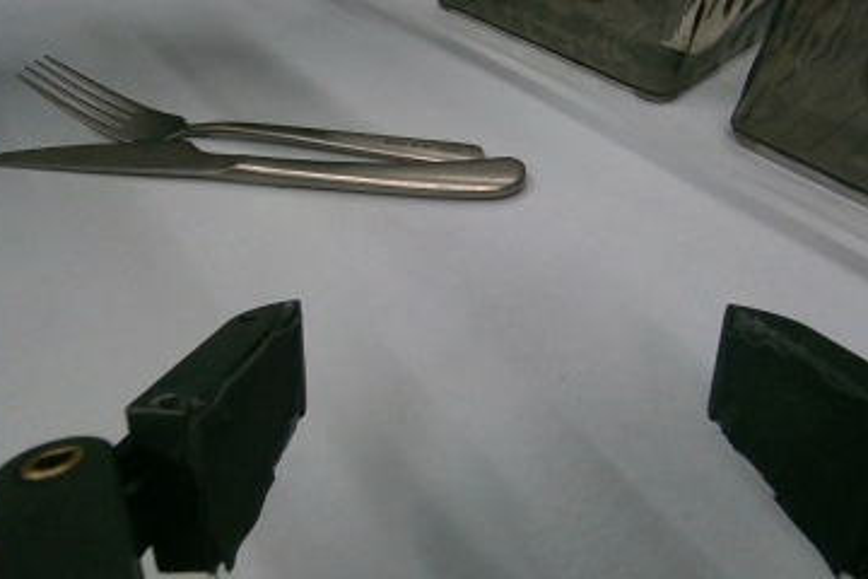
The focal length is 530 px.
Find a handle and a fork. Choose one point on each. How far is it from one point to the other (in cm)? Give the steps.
Handle: pixel (456, 179), depth ≈ 18.4 cm
Fork: pixel (126, 121), depth ≈ 22.8 cm
Difference across the image ≈ 14.9 cm
Depth difference = 22.8 - 18.4 = 4.4 cm
Total distance = √(difference across the image² + depth difference²) = √(14.9² + 4.4²) = 15.5 cm
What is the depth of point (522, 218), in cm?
17.6
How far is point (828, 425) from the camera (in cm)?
6.3
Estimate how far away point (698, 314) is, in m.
0.147
